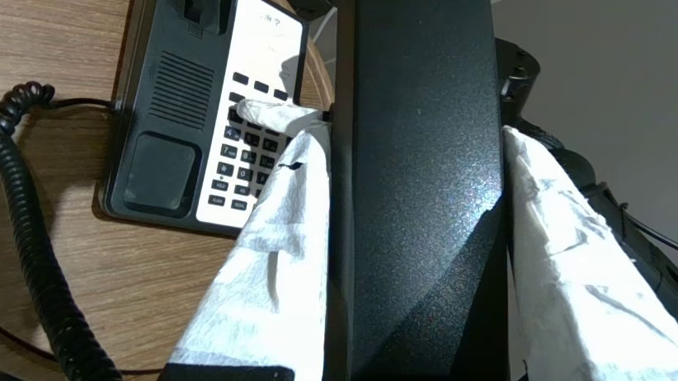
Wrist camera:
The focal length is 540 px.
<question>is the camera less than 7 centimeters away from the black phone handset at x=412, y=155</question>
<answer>no</answer>
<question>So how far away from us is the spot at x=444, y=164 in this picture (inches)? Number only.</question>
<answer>4.2</answer>
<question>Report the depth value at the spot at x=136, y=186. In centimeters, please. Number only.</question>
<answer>41.6</answer>
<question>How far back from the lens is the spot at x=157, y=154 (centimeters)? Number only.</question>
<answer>42.3</answer>
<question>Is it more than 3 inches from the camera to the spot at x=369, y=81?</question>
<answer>yes</answer>
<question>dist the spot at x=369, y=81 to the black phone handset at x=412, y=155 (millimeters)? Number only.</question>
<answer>19</answer>
